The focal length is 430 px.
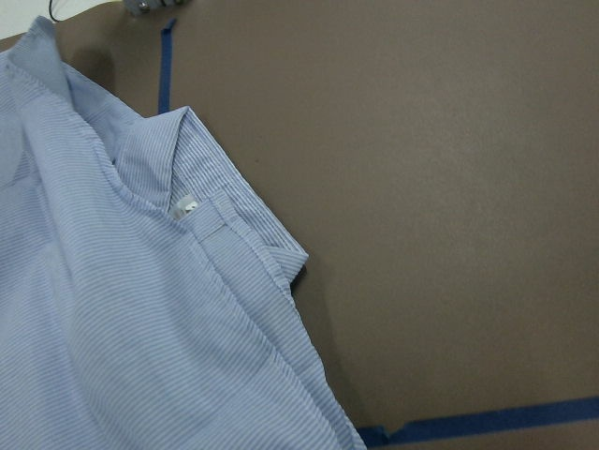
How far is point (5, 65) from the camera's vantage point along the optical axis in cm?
38.0

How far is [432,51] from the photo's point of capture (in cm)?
32.1

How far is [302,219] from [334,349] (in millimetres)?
86

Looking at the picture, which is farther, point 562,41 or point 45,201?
point 45,201

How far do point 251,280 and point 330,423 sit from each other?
0.093 metres

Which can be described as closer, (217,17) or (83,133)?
(83,133)

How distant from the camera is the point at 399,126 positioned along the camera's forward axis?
30.0 cm

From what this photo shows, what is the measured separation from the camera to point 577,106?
278mm

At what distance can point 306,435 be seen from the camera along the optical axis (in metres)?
0.218

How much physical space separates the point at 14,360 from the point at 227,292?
14.6cm

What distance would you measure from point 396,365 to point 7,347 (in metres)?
0.249

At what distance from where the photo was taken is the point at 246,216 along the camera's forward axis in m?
0.290

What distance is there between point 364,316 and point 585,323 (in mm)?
114

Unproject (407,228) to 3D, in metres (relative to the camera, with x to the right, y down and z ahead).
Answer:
(0.066, 0.003, 0.267)

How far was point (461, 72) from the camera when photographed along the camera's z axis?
308 mm

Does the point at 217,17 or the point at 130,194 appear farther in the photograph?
the point at 217,17

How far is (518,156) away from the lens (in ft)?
0.892

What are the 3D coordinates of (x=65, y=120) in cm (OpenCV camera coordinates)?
(-18.7, -8.2, 34.3)

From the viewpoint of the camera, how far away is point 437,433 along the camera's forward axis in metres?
0.218

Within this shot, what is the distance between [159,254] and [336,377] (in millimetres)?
141

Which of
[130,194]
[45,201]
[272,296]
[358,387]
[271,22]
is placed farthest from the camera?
[271,22]

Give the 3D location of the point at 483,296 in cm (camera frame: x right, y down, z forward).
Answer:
(10.2, 4.1, 24.1)

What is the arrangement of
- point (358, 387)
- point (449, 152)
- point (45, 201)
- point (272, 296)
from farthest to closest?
point (45, 201) → point (449, 152) → point (272, 296) → point (358, 387)
